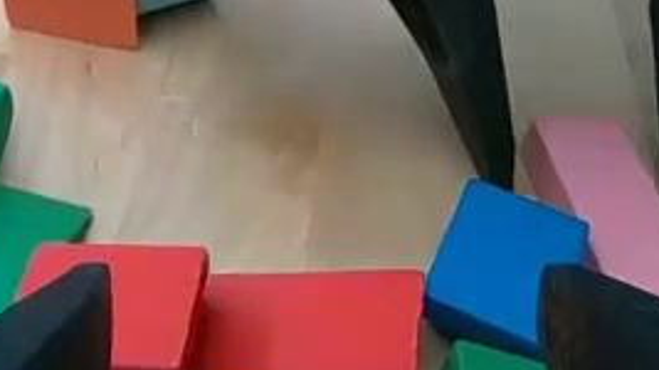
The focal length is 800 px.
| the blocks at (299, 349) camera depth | 16.0 centimetres |
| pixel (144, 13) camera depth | 23.5 centimetres |
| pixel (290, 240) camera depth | 20.0 centimetres |
